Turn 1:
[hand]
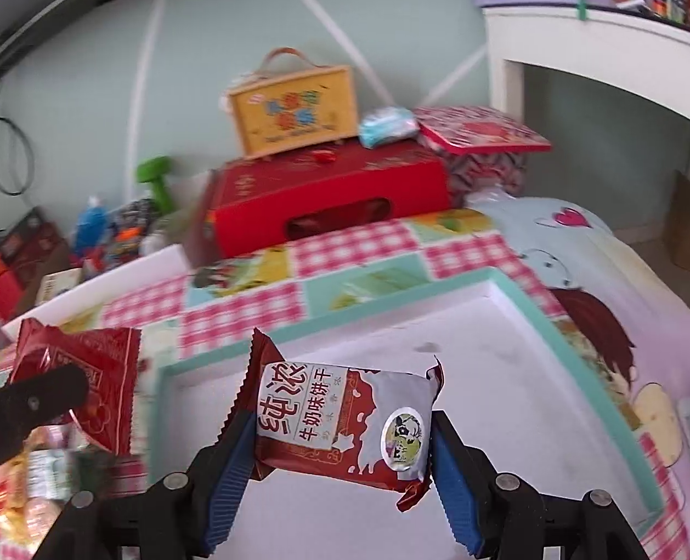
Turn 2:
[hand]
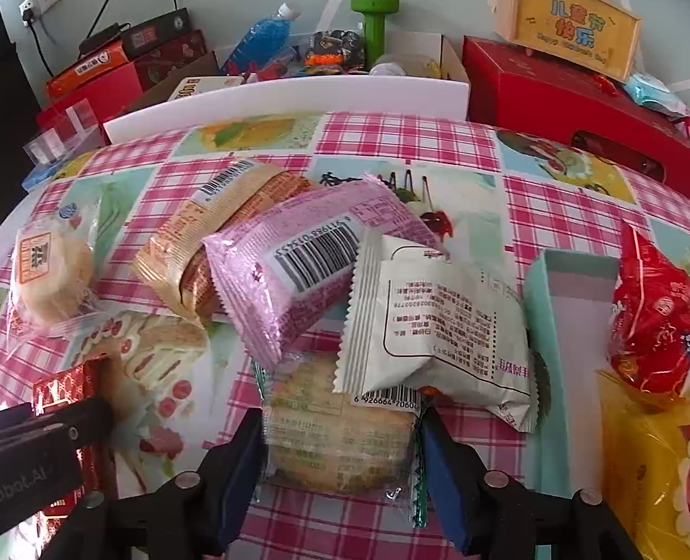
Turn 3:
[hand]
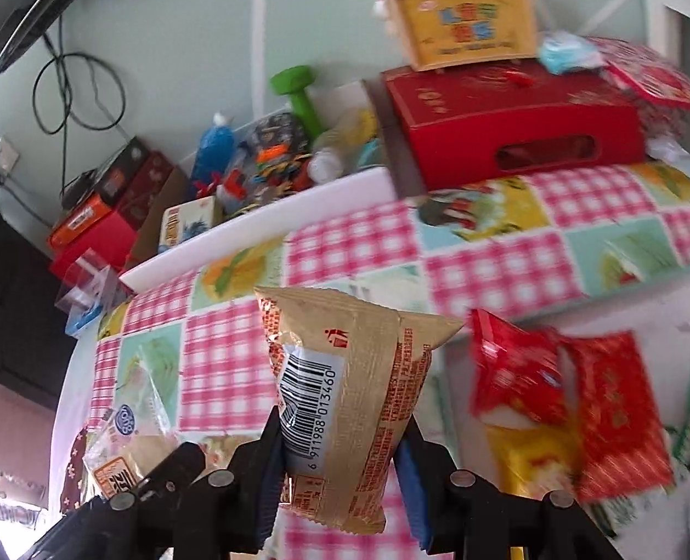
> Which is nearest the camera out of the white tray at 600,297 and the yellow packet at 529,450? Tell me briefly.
Pretty sure it's the yellow packet.
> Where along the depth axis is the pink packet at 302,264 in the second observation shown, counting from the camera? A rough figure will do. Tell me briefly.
It's roughly 0.12 m from the lens.
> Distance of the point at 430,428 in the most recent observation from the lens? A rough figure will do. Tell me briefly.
Somewhere near 0.19 m.
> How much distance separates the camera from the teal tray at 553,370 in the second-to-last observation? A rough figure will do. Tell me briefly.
Looks like 0.10 m.
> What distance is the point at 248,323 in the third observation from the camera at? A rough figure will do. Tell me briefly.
Its depth is about 0.30 m.
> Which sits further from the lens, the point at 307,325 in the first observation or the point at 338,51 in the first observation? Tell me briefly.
The point at 338,51 in the first observation is further.
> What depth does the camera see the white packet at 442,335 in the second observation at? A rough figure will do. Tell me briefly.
It's about 0.10 m away.
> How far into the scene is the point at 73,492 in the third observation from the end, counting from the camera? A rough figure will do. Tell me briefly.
0.14 m, roughly.
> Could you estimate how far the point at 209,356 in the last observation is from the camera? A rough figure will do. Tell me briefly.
Approximately 0.30 m.
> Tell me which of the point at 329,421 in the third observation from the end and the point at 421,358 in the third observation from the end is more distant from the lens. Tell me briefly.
The point at 421,358 in the third observation from the end lies farther out.
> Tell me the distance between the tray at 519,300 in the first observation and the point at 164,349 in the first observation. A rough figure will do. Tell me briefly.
~0.32 m
